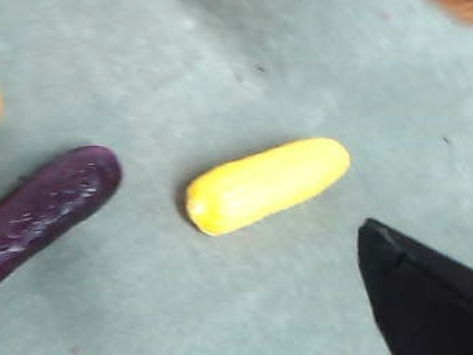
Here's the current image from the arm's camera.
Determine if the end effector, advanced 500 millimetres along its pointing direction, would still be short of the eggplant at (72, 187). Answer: No
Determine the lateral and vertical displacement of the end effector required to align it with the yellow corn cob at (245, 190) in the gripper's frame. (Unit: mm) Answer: Right: 59 millimetres, down: 109 millimetres
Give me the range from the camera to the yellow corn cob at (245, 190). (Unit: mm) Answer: 392 millimetres
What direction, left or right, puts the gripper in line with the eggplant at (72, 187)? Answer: Left
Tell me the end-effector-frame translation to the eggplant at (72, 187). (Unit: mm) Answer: Left: 46 millimetres, down: 94 millimetres, forward: 210 millimetres
